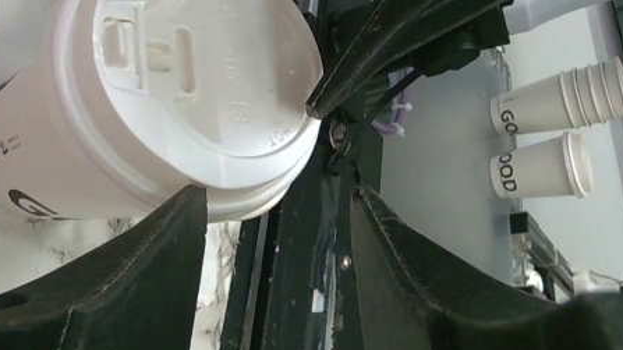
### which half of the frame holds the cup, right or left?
Right

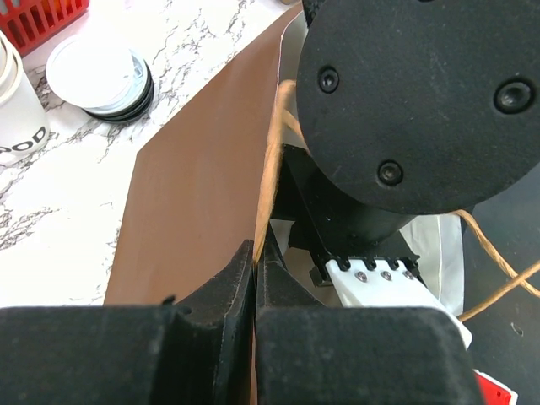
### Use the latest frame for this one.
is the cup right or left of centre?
Left

